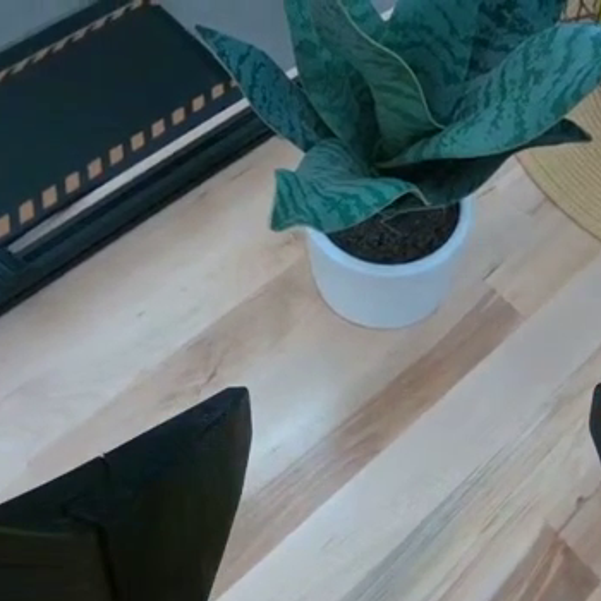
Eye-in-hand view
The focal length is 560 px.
### To center the gripper's aim on the potted plant, which vertical direction in the camera picture? Use a full sentence.
To be aimed dead at the potted plant, I should move in my camera view up.

### How much left-right adjustment before the fingers are lined up with the potted plant? Use a full sentence.
With respect to the gripper tips, the lateral displacement of the potted plant is 0.021 m right.

### What's the depth to the white pot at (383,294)? Use a full sentence.
From the viewpoint of this photo, the white pot is 0.312 m away.

### aim check on the white pot, tolerance 0.02 m
Yes or no?
no

### How deep is the potted plant relative to the fingertips, in the gripper's pointing direction? Use a full sentence.
Measured along the approach axis, the fingertips are short of the potted plant by 0.163 m.

